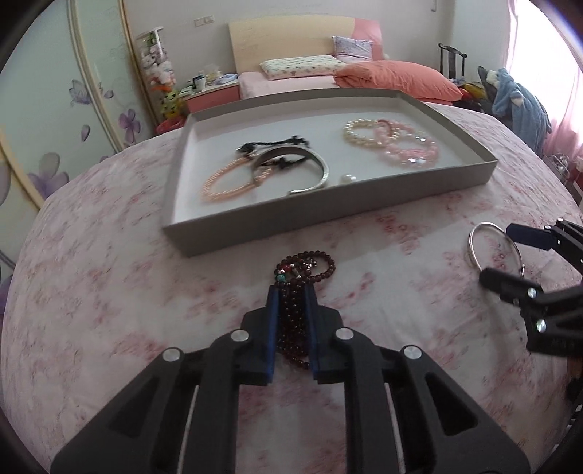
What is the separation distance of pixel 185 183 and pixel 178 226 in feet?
0.269

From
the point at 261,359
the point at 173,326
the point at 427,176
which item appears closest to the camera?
the point at 261,359

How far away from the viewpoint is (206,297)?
0.428 feet

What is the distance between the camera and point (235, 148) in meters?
0.228

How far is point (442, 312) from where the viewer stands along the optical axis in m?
0.112

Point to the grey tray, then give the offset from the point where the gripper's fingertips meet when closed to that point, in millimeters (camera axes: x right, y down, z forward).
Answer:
(328, 215), offset (26, -50, 21)

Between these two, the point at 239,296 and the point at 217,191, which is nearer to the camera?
the point at 239,296

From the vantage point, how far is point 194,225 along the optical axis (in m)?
0.126

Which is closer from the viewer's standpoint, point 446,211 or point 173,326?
point 173,326

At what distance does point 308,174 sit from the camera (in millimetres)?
192

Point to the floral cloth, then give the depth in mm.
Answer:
(109, 292), 133 mm

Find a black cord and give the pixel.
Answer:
(269, 145)

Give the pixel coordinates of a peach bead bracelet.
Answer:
(229, 182)

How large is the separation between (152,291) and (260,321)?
97 mm

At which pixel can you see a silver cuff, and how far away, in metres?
[309, 171], 0.195 metres

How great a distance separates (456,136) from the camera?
0.676 feet

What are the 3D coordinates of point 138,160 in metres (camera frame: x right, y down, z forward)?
(-0.217, -0.110, 0.252)

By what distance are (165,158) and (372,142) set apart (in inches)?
9.78

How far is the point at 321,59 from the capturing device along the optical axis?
1423mm

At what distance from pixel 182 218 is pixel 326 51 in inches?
87.84

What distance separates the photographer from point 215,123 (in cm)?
25.5

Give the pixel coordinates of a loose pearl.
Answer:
(346, 179)

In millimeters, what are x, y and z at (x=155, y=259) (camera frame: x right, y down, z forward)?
(-105, 17, 150)
